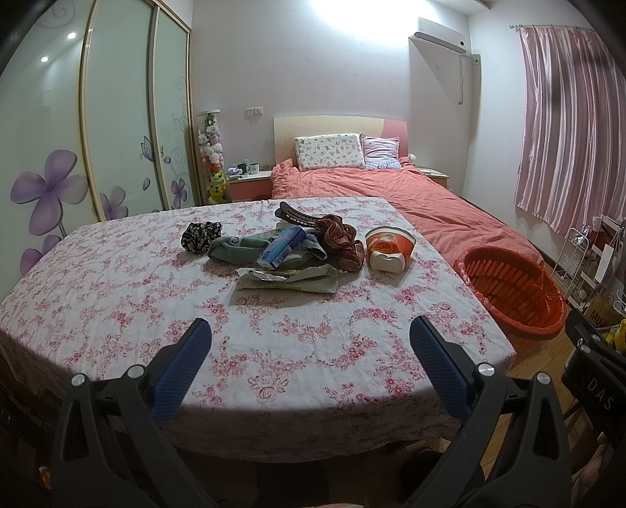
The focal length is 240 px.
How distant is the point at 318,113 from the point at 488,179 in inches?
88.08

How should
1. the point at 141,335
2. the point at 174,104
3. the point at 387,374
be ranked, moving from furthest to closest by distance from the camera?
the point at 174,104 > the point at 141,335 > the point at 387,374

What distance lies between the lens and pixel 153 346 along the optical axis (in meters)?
0.23

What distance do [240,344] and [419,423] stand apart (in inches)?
8.99

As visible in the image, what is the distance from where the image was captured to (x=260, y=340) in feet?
0.84

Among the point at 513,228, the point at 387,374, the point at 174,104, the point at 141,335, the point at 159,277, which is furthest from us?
the point at 513,228

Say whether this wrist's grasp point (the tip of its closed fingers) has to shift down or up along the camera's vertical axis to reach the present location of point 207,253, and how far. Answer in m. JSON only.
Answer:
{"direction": "up", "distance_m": 0.039}

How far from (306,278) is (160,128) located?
184.1 centimetres

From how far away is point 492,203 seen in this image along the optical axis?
92.29 inches

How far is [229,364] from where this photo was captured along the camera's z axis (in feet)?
0.74

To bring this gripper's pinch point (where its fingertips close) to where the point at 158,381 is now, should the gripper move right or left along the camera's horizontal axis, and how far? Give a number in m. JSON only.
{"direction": "left", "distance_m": 0.053}

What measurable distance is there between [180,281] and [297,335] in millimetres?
218

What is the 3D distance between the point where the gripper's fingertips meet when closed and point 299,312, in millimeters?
172

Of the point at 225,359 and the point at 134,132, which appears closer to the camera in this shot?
the point at 225,359

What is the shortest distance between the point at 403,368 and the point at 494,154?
3189 millimetres

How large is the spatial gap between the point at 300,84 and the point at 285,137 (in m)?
0.61

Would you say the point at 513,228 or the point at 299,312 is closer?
the point at 299,312

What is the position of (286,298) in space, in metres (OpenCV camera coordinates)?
(-0.033, 0.058, 0.320)

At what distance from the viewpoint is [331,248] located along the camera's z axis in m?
0.35

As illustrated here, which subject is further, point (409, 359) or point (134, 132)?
point (134, 132)

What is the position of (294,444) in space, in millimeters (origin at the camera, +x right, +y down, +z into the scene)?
(-19, 199, 194)

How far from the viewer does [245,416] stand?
0.595ft

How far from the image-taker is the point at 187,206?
2.02 metres

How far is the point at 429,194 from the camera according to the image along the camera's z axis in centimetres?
162.3

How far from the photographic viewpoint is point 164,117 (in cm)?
141.5

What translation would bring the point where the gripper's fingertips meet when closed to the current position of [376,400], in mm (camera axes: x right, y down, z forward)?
(61, 102, 61)

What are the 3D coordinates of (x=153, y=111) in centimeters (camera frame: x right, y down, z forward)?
(-113.1, -103.5, 121.3)
